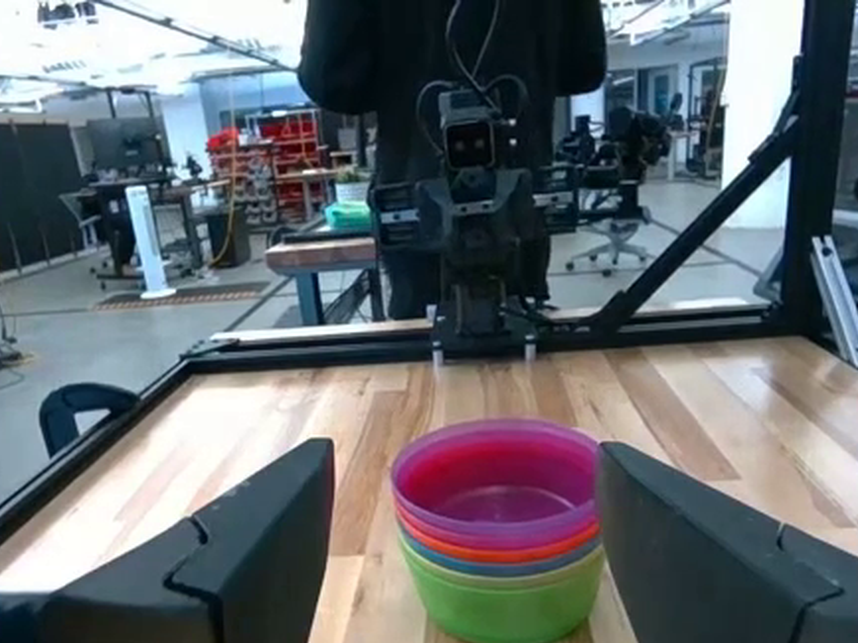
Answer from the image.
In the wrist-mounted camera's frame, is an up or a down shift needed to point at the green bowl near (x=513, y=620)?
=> Down
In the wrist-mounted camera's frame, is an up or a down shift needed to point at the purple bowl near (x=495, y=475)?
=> Down
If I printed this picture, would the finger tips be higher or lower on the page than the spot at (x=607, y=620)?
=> Higher
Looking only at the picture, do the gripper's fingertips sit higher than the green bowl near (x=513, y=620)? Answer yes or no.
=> Yes
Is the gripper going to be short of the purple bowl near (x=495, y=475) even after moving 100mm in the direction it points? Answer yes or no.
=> Yes
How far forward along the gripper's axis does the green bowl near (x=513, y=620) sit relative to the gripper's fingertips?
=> 158mm
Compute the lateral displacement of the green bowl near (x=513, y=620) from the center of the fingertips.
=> 37mm to the right
